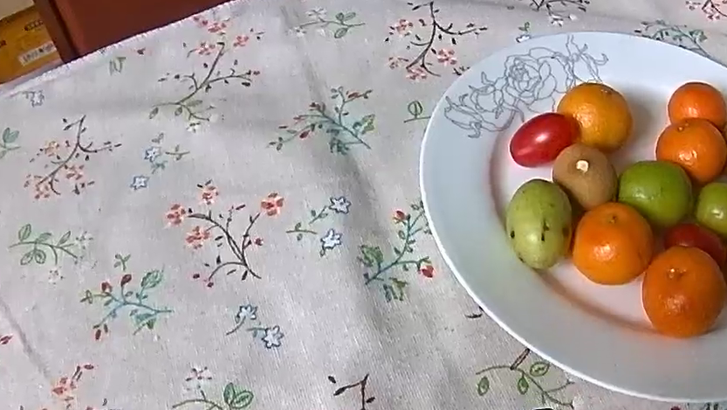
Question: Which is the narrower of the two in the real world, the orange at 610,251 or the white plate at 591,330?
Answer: orange

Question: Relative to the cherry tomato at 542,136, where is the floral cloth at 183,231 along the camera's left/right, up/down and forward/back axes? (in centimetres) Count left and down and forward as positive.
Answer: [+15.2, +3.8, +2.8]

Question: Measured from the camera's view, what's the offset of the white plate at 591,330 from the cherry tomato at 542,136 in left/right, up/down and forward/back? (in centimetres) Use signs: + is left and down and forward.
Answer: [-0.5, +7.6, -3.7]

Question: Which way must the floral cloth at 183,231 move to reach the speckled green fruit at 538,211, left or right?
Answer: right

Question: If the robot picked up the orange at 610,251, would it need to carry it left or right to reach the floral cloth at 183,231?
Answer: left

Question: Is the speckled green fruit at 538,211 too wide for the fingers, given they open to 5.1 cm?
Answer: No.

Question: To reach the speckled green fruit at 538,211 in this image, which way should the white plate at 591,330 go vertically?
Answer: up

